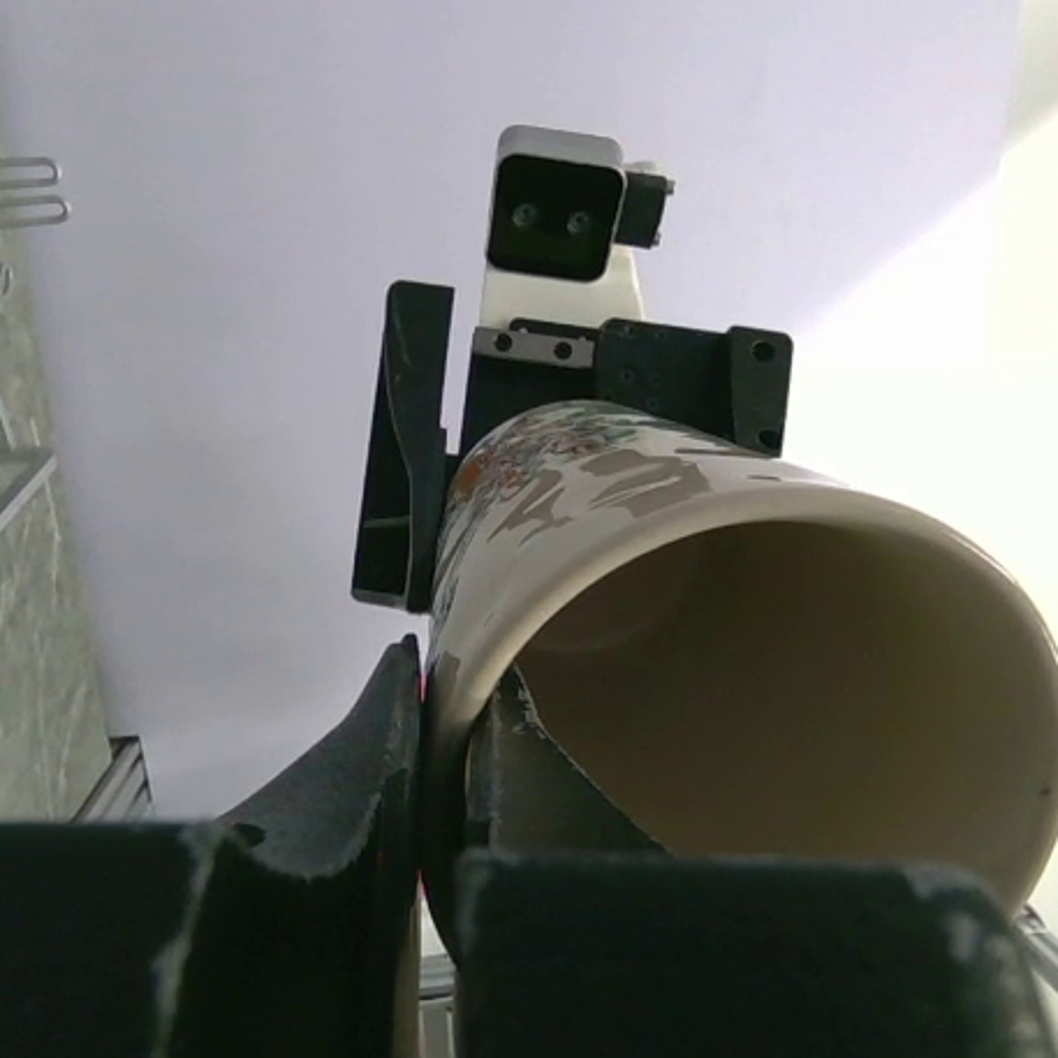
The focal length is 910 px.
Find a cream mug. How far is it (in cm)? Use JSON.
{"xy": [788, 670], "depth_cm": 18.2}
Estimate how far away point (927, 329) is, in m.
0.876
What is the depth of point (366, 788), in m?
0.088
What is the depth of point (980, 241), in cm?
85.7
